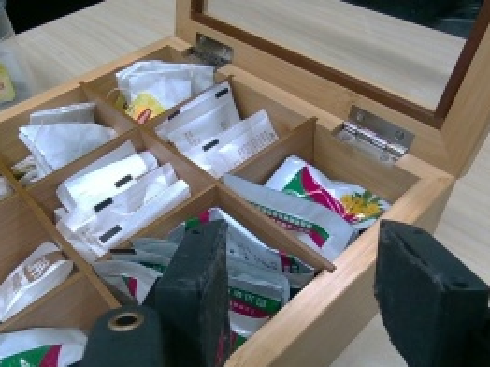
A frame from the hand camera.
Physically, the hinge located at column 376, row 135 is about 3.7 centimeters in length.
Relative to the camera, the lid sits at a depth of 20.8 centimeters.
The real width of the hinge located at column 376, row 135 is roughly 1.9 centimeters.
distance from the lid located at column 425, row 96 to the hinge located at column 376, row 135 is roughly 3.1 centimeters
